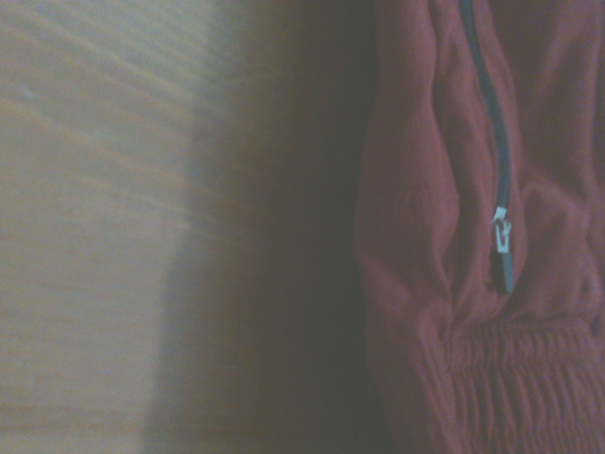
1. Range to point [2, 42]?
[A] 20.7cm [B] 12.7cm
[B] 12.7cm
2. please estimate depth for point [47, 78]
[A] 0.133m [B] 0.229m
[A] 0.133m
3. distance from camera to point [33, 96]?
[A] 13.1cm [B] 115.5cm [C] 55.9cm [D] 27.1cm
[A] 13.1cm
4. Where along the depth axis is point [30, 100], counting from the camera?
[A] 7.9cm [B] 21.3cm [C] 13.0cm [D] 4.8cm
[C] 13.0cm
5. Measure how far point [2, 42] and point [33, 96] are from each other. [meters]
0.013m.
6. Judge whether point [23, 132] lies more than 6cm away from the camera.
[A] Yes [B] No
[A] Yes
